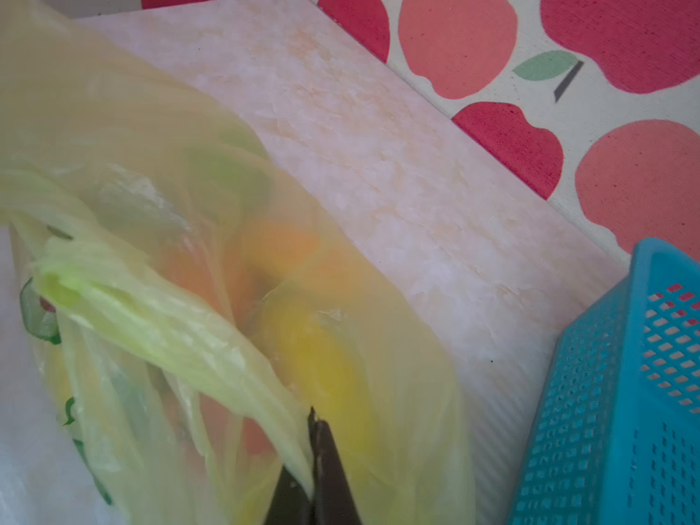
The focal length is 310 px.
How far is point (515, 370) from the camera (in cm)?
29.1
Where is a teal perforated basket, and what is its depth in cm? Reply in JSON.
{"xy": [671, 446], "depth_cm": 28.6}
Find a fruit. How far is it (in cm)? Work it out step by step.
Position in the image: (460, 35)
Endpoints: (402, 49), (513, 49)
Size in pixels = 513 − 402 = 111 px
Physical size ≈ 16.5 cm
Depth = focal length × physical size ÷ size in pixels = 310 × 16.5 ÷ 111 = 46.1 cm
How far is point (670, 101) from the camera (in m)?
0.340
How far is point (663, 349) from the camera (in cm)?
28.6
